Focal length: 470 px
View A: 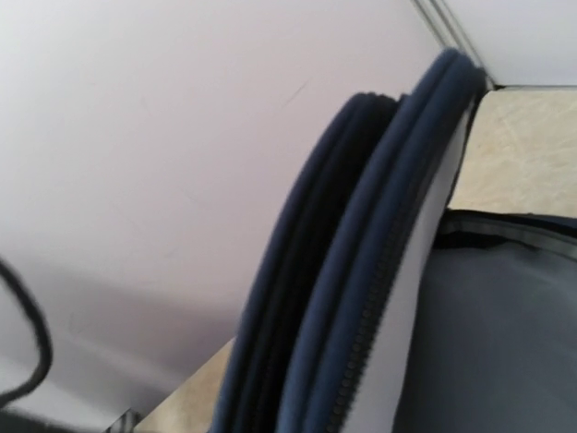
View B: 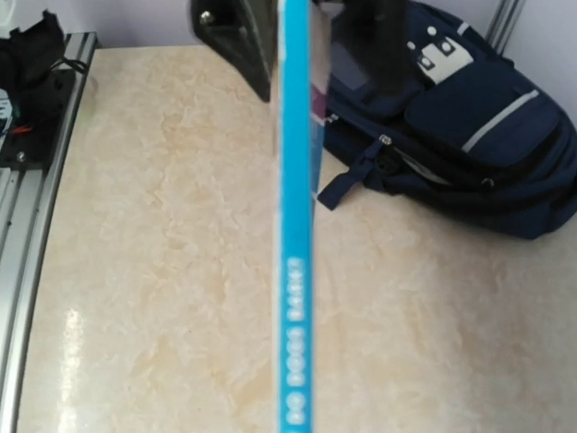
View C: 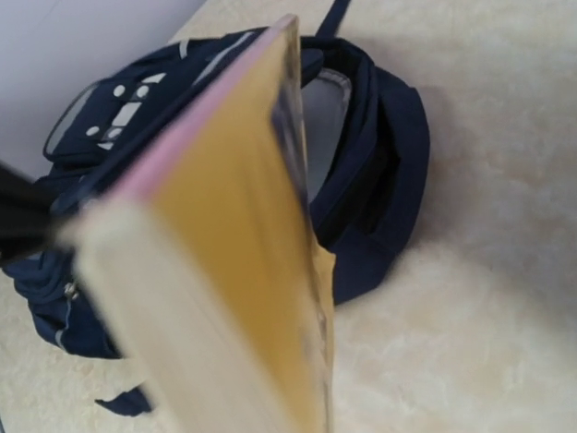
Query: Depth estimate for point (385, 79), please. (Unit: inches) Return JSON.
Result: {"estimate_in": 15.4}
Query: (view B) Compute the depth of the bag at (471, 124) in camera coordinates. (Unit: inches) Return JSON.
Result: {"estimate_in": 22.6}
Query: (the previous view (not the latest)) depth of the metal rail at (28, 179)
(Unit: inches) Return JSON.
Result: {"estimate_in": 20.6}
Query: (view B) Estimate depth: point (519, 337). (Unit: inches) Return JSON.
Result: {"estimate_in": 18.1}
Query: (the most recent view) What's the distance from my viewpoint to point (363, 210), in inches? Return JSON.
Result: {"estimate_in": 13.8}
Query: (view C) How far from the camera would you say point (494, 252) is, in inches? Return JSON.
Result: {"estimate_in": 12.0}
